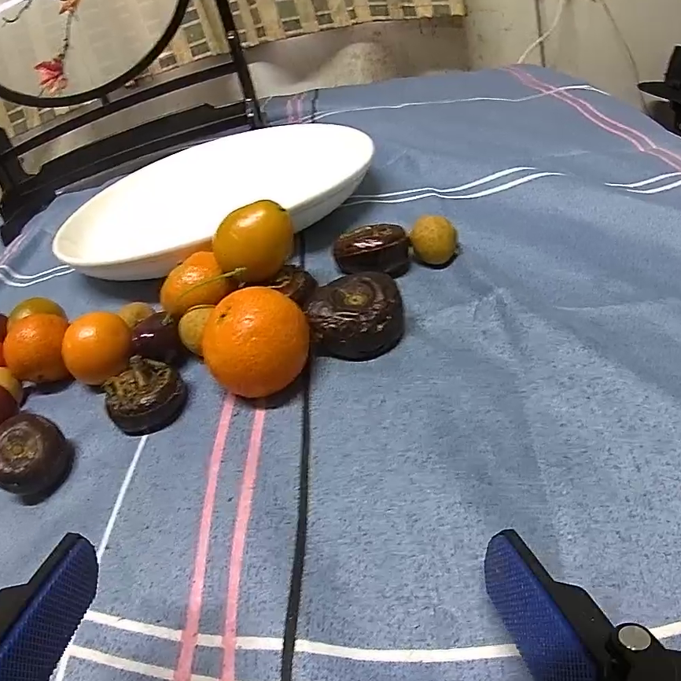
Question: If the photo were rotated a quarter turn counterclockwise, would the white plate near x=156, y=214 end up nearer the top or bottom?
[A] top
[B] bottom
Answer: [B]

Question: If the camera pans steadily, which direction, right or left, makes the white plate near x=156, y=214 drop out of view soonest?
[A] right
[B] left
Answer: [A]

